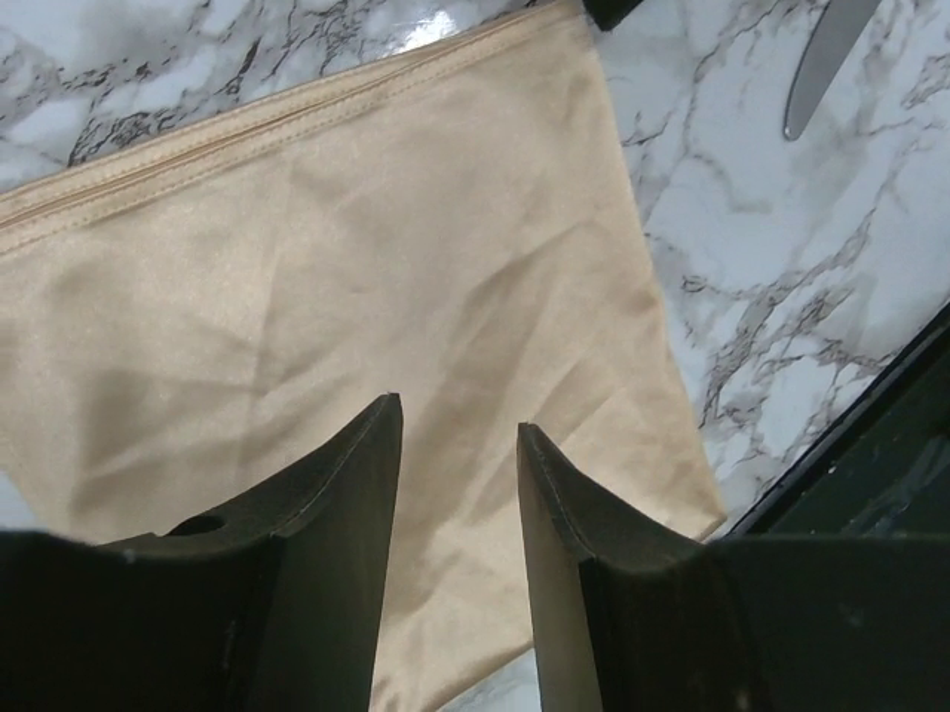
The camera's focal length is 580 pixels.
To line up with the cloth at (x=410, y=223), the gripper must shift left.
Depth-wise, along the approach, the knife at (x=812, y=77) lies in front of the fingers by 7.5 inches.
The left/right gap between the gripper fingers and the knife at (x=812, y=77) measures 6.3 inches to the right.
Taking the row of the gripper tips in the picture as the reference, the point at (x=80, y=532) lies below it.
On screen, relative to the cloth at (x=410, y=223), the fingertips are lower.
